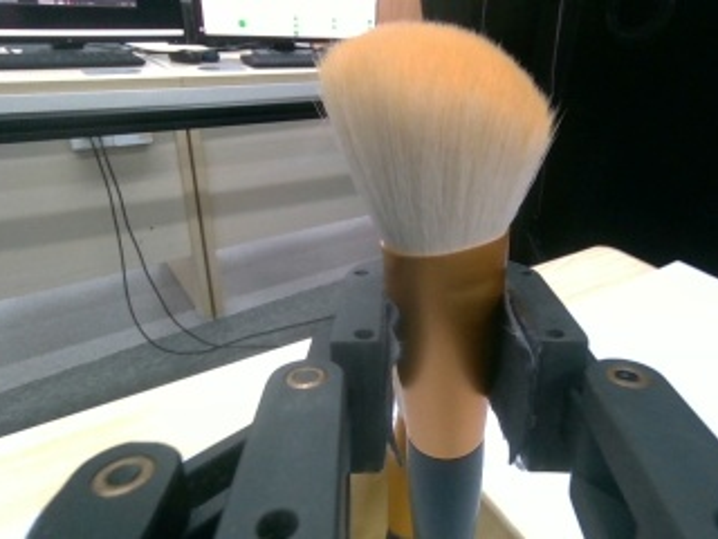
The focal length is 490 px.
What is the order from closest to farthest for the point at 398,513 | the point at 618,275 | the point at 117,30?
the point at 398,513 < the point at 618,275 < the point at 117,30

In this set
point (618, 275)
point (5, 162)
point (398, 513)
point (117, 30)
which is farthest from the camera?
point (117, 30)

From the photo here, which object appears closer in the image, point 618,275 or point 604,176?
point 618,275

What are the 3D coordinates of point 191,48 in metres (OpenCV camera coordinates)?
(-0.497, -0.662, 1.489)

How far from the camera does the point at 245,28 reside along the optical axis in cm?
150.5

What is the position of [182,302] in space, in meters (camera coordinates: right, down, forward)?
(-0.545, 0.101, 1.557)

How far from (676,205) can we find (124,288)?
58.61 inches

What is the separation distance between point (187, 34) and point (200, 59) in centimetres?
12.7

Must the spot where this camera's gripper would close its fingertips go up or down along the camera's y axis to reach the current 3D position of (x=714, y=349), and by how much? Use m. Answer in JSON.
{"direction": "down", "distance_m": 0.067}

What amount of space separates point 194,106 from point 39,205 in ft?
1.735

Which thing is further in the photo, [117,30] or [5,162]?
[117,30]

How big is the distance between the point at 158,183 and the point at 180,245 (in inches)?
7.48

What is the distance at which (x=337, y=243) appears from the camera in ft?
5.927

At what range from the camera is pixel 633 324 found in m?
0.462

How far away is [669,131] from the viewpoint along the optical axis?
3.549 ft

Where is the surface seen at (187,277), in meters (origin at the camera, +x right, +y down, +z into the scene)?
(-0.518, 0.024, 1.520)

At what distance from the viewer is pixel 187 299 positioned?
1.562 metres

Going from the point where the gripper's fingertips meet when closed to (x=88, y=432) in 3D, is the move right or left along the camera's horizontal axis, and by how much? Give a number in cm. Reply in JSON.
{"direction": "left", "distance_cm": 21.2}

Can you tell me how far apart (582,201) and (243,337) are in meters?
1.074

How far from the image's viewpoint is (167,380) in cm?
133.1

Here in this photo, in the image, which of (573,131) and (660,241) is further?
(573,131)

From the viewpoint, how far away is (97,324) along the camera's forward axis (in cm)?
145.6

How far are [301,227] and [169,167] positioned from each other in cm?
46.2

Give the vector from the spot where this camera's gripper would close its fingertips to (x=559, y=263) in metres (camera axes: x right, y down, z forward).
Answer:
(0.241, -0.015, 0.496)

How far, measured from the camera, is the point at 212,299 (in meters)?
1.526

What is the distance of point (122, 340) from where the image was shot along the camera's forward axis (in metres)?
1.449

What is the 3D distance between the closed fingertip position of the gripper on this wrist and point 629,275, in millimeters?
567
